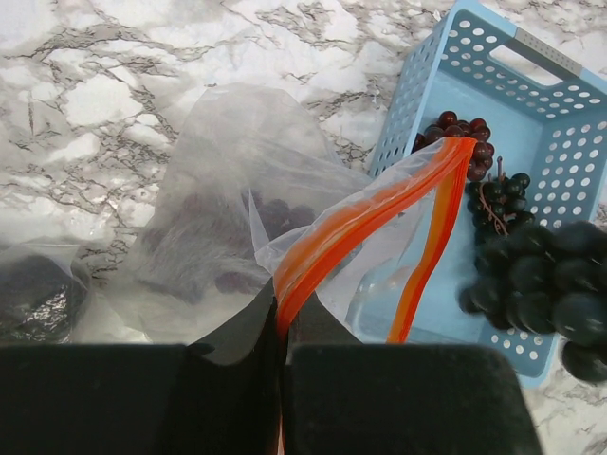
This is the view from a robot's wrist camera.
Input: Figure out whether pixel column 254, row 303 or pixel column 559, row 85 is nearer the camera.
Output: Of pixel column 559, row 85 and pixel column 254, row 303, the shallower in depth is pixel column 254, row 303.
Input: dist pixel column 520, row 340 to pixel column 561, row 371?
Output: The direct distance between pixel column 520, row 340 and pixel column 561, row 371 works out to 16.6 centimeters.
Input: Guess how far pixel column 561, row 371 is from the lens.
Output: As far as I can tell, pixel column 561, row 371 is 46.1 centimeters from the camera.
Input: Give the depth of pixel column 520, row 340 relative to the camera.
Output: As far as I can tell, pixel column 520, row 340 is 35.8 centimeters from the camera.
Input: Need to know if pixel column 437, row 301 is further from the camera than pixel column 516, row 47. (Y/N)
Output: Y
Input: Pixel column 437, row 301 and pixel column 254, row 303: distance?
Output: Between pixel column 437, row 301 and pixel column 254, row 303, the distance is 34.1 centimeters.
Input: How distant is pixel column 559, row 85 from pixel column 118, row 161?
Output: As the crow flies, pixel column 118, row 161 to pixel column 559, row 85 is 41.6 centimeters.
